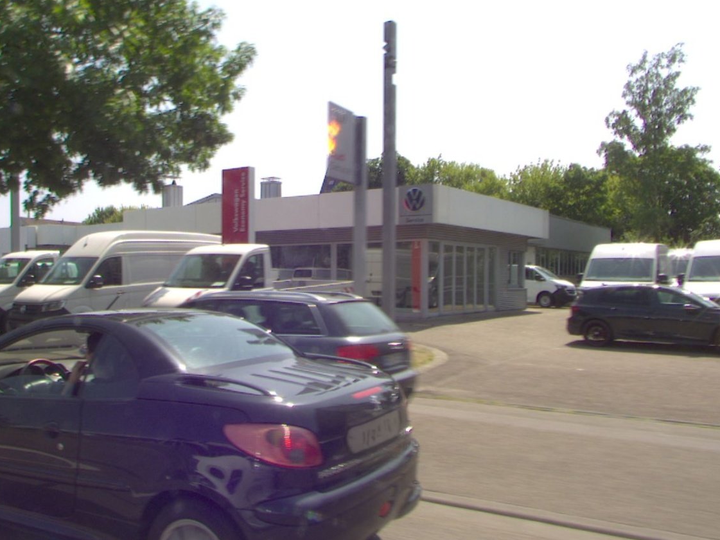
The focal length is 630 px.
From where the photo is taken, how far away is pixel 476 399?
9.43 meters

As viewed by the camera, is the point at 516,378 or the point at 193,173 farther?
the point at 193,173

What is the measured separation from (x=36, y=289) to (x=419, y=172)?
61807 millimetres

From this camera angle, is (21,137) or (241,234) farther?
(241,234)

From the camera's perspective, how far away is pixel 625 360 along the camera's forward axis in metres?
14.1

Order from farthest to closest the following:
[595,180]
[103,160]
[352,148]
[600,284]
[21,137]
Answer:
[595,180], [600,284], [352,148], [21,137], [103,160]

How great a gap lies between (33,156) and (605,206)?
204 feet

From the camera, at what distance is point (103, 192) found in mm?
9491

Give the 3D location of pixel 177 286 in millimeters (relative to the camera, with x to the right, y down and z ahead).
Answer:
(-3777, 323, 12669)

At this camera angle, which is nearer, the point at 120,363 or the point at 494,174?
the point at 120,363

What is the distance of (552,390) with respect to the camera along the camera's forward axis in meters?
10.2

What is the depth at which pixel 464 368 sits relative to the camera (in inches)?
483

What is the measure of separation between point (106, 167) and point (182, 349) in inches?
261

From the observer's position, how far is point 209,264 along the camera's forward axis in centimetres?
1337

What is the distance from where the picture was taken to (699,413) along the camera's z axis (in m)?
8.65

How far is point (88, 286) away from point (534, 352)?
1066 cm

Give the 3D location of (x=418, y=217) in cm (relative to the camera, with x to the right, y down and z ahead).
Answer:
(176, -157, 2021)

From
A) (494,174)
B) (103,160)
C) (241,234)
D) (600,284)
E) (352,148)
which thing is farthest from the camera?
(494,174)

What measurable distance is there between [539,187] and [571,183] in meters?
3.17

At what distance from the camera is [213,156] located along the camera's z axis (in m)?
14.2

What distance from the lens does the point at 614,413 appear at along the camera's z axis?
8.70 meters

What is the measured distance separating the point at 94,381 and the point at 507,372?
30.7ft

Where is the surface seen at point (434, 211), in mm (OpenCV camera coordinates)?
(2235, -1751, 20129)
